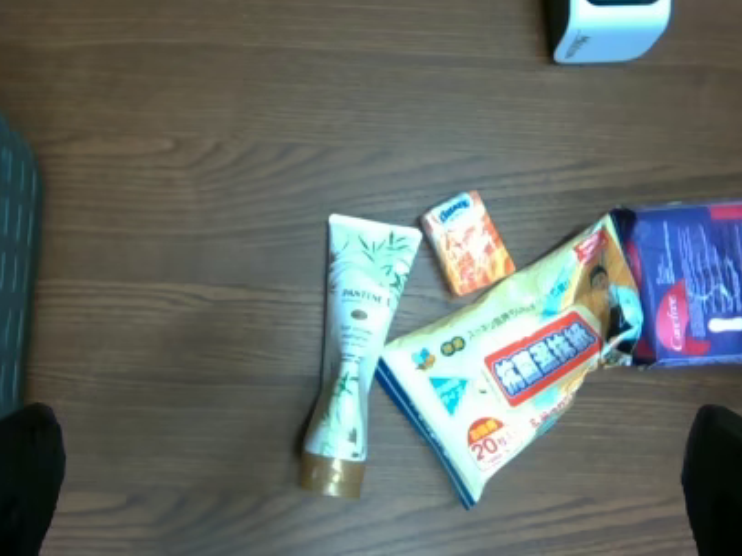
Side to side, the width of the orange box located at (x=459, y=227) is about five centimetres.
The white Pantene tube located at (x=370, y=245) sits forty-eight centimetres from the camera.
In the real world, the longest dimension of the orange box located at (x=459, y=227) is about seven centimetres.
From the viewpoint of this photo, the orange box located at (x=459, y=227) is forty-eight centimetres away.
